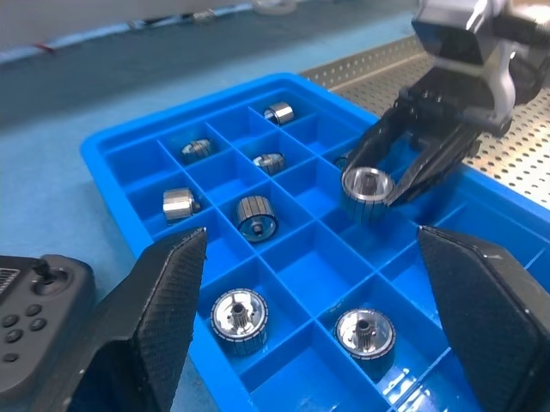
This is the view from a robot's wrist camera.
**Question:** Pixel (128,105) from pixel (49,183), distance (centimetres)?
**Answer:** 17.0 cm

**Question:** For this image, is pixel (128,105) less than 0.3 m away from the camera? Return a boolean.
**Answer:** False

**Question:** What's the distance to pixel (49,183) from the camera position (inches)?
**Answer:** 13.6 in

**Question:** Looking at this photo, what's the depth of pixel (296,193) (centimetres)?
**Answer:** 30.0 cm

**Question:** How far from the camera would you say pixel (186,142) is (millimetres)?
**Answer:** 331 mm

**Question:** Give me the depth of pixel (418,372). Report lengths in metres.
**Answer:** 0.193 m

